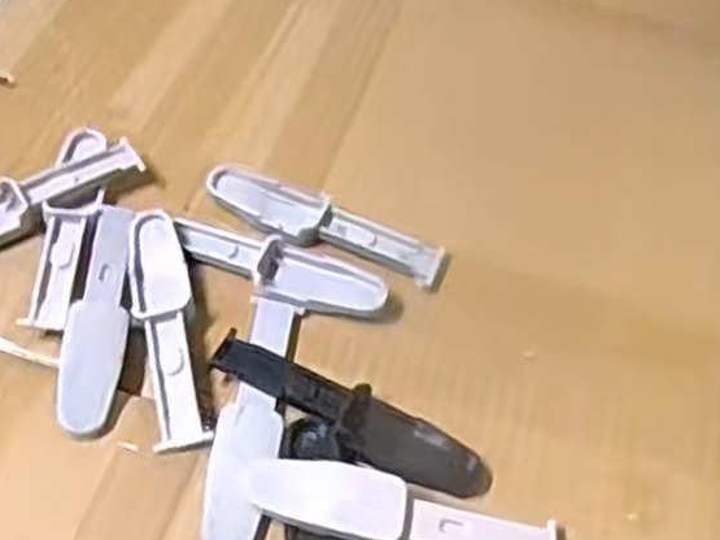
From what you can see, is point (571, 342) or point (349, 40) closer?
point (571, 342)

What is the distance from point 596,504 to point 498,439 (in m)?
0.039

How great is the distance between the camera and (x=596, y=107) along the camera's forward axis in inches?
19.47

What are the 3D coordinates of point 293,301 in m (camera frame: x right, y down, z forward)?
(-0.027, 0.013, 0.382)

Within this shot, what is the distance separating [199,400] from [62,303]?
6.8 cm

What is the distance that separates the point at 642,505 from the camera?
35.2cm

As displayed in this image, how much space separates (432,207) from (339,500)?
16.3cm

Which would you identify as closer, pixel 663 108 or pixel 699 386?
pixel 699 386

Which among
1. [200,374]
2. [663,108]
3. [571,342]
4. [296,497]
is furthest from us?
[663,108]

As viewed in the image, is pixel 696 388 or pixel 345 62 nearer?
pixel 696 388

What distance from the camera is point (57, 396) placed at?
1.104 feet

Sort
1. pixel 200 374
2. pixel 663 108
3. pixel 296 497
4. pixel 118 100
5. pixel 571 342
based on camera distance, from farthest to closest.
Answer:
1. pixel 663 108
2. pixel 118 100
3. pixel 571 342
4. pixel 200 374
5. pixel 296 497

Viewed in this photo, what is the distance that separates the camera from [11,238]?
38.3 cm

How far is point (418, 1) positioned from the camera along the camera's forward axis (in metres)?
0.523

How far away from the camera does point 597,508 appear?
0.348 metres

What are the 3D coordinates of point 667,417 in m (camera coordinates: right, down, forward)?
(0.115, 0.055, 0.377)

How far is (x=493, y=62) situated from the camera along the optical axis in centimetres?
50.4

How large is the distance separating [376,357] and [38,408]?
128 mm

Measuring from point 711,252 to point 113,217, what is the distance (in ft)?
0.848

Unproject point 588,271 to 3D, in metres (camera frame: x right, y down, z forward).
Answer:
(0.097, 0.000, 0.420)

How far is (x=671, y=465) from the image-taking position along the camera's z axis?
1.194 ft

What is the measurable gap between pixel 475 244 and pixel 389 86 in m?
0.106

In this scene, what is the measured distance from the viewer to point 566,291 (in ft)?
1.347
